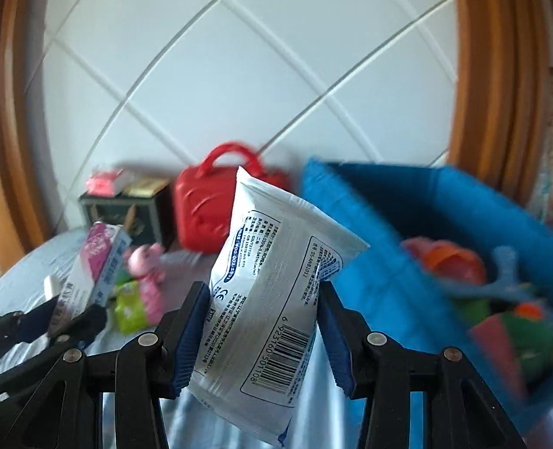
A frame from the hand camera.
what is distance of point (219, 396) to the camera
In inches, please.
3.5in

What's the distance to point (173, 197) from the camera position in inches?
30.6in

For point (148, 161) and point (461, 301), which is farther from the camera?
point (148, 161)

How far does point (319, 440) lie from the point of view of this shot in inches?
12.4in

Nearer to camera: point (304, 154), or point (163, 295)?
point (163, 295)

